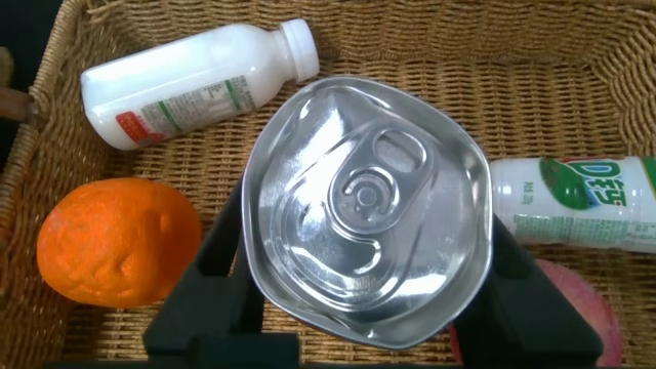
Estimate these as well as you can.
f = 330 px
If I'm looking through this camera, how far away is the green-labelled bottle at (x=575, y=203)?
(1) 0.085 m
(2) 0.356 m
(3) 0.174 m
3
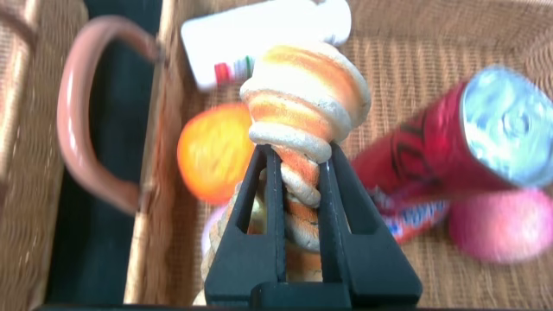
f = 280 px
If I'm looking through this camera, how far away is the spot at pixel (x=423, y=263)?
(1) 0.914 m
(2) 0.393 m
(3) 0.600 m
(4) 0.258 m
4
